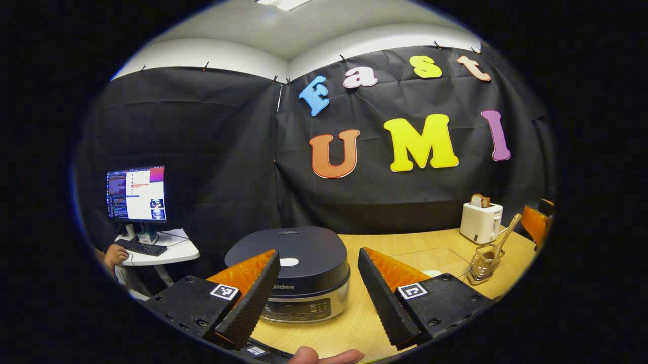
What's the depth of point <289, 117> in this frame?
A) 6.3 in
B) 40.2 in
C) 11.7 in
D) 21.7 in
B

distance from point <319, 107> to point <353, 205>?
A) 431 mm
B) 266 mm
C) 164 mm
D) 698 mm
D

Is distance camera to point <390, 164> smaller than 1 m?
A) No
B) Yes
B

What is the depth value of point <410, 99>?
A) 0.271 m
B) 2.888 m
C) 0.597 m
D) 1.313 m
C

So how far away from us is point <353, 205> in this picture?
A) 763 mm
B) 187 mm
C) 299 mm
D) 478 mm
A

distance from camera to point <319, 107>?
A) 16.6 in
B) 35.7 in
B

